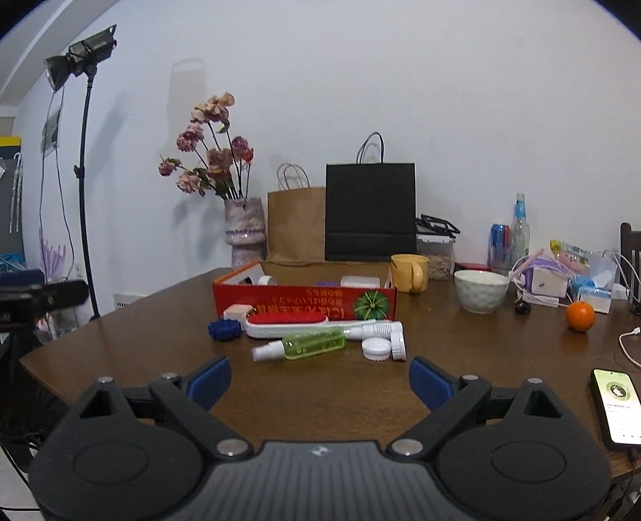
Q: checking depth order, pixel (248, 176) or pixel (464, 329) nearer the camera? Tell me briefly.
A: Going with pixel (464, 329).
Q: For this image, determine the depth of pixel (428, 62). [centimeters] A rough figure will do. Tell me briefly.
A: Approximately 70 cm.
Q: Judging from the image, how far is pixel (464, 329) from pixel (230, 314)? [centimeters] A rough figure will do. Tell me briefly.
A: Around 40 cm, point to point.
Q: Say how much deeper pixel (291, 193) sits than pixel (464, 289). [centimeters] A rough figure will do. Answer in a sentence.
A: The gap is 37 cm.
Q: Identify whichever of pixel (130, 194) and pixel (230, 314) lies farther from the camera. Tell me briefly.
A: Pixel (130, 194), by depth.
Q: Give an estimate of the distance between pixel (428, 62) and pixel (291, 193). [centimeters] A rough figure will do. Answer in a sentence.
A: The distance is about 64 cm.
